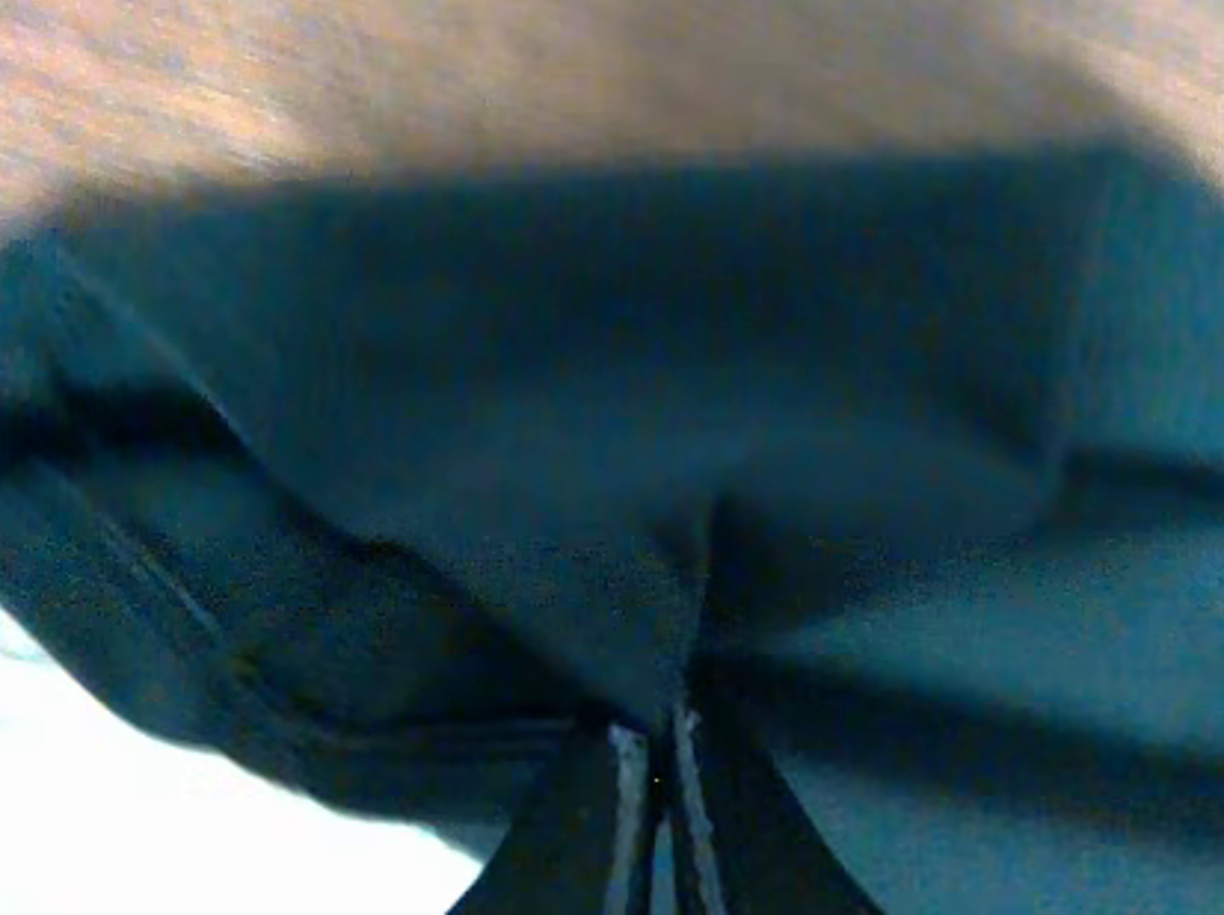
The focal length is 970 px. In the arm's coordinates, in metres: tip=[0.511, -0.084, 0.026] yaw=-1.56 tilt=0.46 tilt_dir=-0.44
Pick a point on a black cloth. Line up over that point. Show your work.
Black cloth: at (923, 457)
Where the gripper would land: (607, 635)
Error right in the image ≈ 0.043 m
Error up in the image ≈ 0.022 m
Image right, in the arm's axes = (cos(yaw), sin(yaw)) = (cos(-1.56), sin(-1.56)) = (0.011, -1.000)
Image up, in the arm's axes = (-sin(yaw), cos(yaw)) = (1.000, 0.011)
Move = error right · image right + error up · image up = 0.043 · (0.011, -1.000) + 0.022 · (1.000, 0.011) = (0.022, -0.043) m
New position = tip + move = (0.511, -0.084) + (0.022, -0.043) = (0.533, -0.127) m
Distance to move = √(0.022² + (-0.043)²) = 0.048 m
Lined up before moving (within 0.02 m)? 0.048 ≥ 0.02, so no
